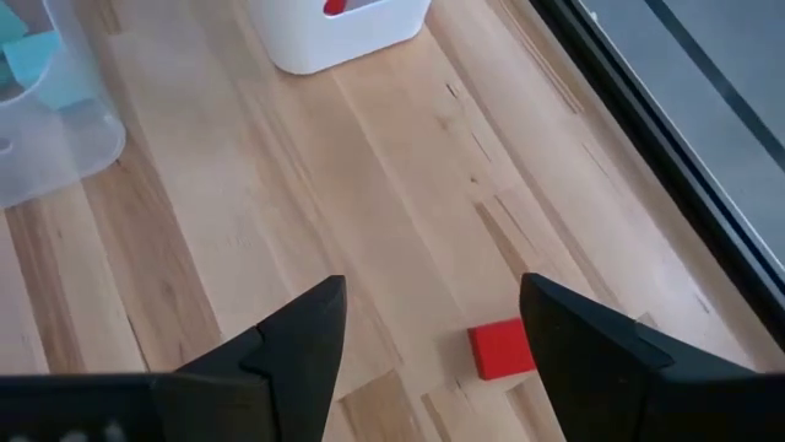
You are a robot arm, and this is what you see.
| the red cube at [502, 350] offset from fingertips | right: 0.05 meters, down: 0.10 meters, forward: 0.10 meters |
